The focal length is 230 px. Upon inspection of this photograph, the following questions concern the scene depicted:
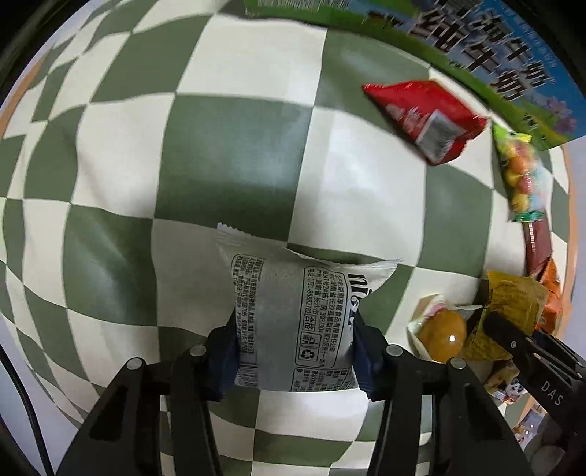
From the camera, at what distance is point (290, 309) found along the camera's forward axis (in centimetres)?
8.7

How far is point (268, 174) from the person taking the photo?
118mm

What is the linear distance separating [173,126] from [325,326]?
0.437ft

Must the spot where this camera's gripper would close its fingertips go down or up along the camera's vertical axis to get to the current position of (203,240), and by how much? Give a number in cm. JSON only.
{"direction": "up", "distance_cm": 3.8}

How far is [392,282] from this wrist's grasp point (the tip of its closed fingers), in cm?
6.8

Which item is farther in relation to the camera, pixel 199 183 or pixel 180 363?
pixel 199 183

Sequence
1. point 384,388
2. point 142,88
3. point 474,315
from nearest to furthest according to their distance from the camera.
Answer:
point 384,388 → point 142,88 → point 474,315

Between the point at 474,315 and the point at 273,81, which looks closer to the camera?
the point at 273,81

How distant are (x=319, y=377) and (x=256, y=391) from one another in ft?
0.247

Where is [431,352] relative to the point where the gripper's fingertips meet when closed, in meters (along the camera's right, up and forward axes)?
(0.105, -0.047, 0.001)

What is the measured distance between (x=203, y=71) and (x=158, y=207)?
90 millimetres

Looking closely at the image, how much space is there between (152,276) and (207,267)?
1.53 inches

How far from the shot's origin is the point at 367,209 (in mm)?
127

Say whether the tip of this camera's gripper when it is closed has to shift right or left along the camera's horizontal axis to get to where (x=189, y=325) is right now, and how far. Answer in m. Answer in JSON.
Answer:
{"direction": "left", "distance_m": 0.068}

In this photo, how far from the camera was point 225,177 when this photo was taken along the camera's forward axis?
0.375ft

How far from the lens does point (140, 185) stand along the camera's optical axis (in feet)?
0.348

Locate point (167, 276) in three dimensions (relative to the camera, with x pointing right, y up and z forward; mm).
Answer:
(-77, -19, 121)

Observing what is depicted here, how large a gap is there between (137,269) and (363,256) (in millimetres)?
144

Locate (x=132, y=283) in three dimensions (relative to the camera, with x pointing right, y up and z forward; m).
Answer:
(-0.105, -0.025, 0.117)

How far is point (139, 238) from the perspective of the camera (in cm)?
11.4

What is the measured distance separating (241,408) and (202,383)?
11.0cm

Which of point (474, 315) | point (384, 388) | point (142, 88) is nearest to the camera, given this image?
point (384, 388)

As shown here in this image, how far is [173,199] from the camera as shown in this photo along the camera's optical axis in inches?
4.42

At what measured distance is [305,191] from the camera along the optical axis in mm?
123

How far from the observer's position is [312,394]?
140mm

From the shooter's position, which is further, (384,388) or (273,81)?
(273,81)

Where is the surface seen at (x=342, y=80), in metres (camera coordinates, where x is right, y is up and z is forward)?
(0.032, 0.106, 0.112)
